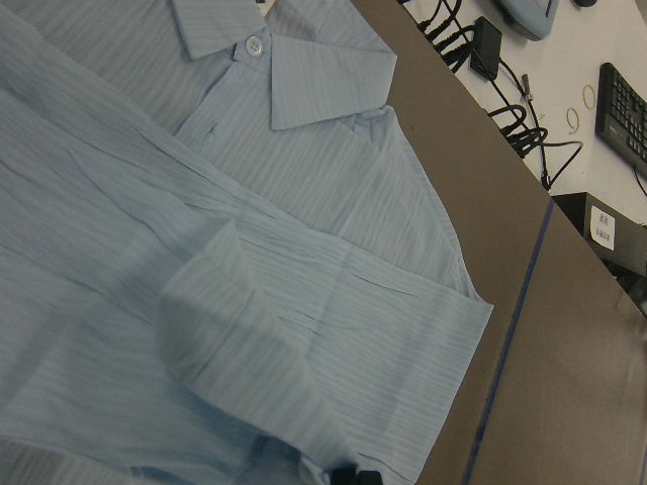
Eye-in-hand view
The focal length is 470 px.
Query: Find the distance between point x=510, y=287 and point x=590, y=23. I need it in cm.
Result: 65 cm
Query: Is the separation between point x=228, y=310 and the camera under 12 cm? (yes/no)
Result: no
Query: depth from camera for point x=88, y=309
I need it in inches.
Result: 9 in
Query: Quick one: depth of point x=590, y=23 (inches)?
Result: 33 in
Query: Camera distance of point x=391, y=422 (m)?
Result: 0.35 m
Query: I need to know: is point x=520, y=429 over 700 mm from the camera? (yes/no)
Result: no
